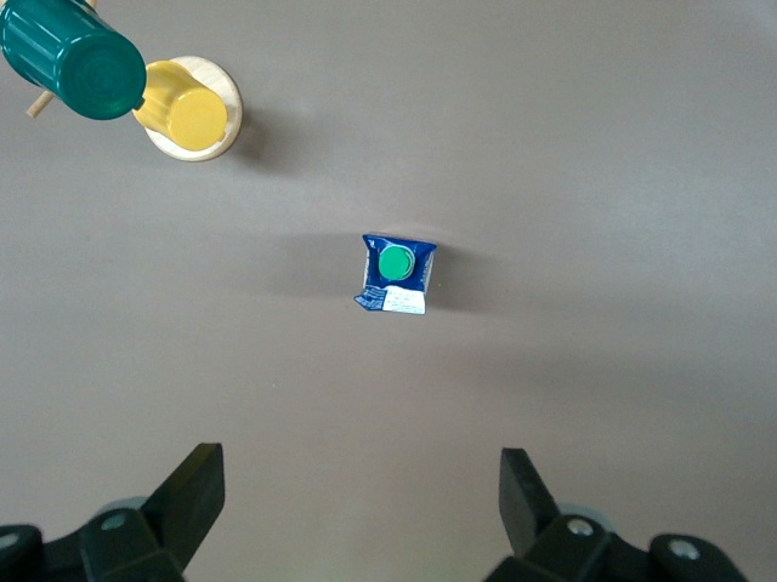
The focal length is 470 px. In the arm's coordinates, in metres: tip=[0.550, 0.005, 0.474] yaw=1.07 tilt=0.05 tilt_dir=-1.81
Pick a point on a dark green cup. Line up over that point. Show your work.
Dark green cup: at (72, 60)
Going straight down, the gripper lands at: (403, 305)
Error right in the picture ≈ -0.221 m
Error up in the picture ≈ 0.214 m
Picture right, in the arm's axes = (cos(yaw), sin(yaw)) = (cos(1.07), sin(1.07)) = (0.480, 0.877)
Picture up, in the arm's axes = (-sin(yaw), cos(yaw)) = (-0.877, 0.480)
Move = error right * picture right + error up * picture up = -0.221 * (0.480, 0.877) + 0.214 * (-0.877, 0.480) = (-0.294, -0.091) m
Target = tip + move = (0.550, 0.005) + (-0.294, -0.091) = (0.256, -0.086) m
Distance to move = sqrt((-0.294)^2 + (-0.091)^2) = 0.308 m
Lined up before the move (within 0.02 m)? 0.308 >= 0.02, so no
